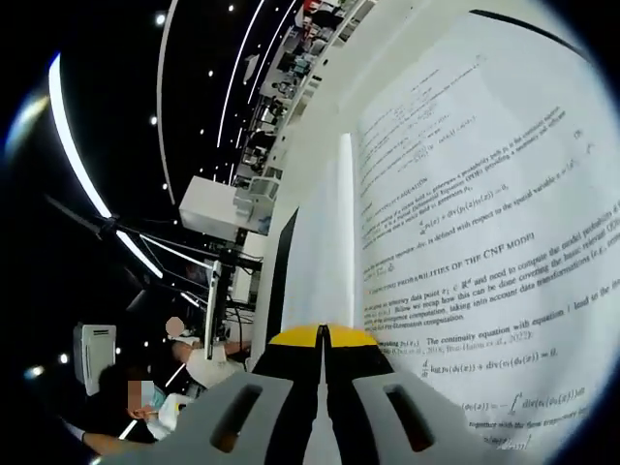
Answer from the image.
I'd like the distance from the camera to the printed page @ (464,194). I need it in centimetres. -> About 6.5 centimetres.
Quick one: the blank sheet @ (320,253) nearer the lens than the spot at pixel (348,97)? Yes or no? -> Yes
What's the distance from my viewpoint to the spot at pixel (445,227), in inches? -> Estimated at 2.8 inches.
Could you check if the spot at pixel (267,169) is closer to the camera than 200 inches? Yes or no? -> Yes
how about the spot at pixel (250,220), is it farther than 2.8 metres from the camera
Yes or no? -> Yes
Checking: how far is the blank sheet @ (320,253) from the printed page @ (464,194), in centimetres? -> It comes to 14.2 centimetres.
